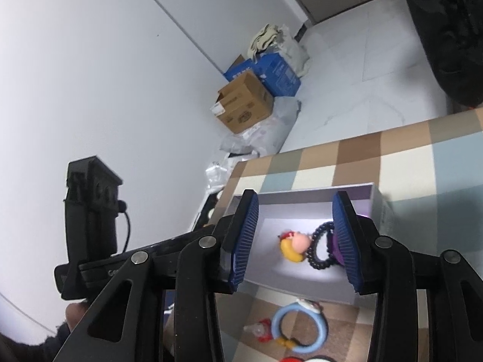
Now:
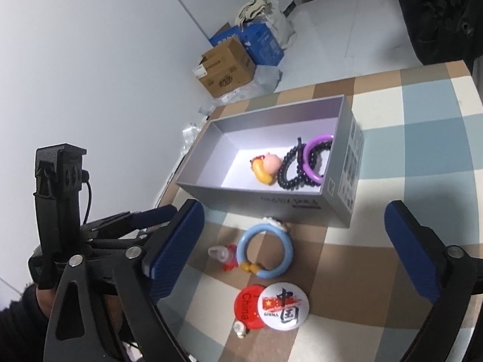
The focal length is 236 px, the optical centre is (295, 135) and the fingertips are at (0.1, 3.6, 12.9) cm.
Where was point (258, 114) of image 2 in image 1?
[283, 193]
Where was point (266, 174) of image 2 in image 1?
[296, 253]
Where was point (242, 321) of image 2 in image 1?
out of view
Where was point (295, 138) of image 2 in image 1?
[323, 217]
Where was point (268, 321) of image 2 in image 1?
out of view
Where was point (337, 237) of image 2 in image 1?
[369, 317]
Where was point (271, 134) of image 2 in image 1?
[298, 210]
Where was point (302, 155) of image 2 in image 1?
[332, 242]
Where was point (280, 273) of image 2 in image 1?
[315, 349]
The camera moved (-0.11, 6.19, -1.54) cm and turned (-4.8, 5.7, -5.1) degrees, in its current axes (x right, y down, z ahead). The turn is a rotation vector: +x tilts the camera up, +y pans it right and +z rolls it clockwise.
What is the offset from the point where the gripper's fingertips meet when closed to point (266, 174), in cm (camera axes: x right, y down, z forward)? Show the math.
Same point in image 1: (296, 253)
Lens distortion: too large to triangulate
Depth by eye ≈ 24.8 cm
Right of the camera = (x − centre x) × depth / focal length = (266 − 295) × 24.8 / 236 = -3.0 cm
Down from the camera = (y − centre y) × depth / focal length = (174 − 135) × 24.8 / 236 = 4.1 cm
From the fingertips = (right, down, depth) − fingertips = (-3.0, 4.1, 24.8) − (0.1, 3.6, 12.9) = (-3.1, 0.5, 11.9) cm
Between the fingers? no
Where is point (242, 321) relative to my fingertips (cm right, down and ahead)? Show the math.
Same point in image 1: out of view, so can't triangulate
Depth by eye ≈ 15.0 cm
Right of the camera ≈ -4.5 cm
Down from the camera ≈ 15.7 cm
From the fingertips = (right, down, depth) − fingertips = (-4.5, 15.7, 15.0) − (0.1, 3.6, 12.9) = (-4.6, 12.1, 2.1) cm
Between the fingers? no
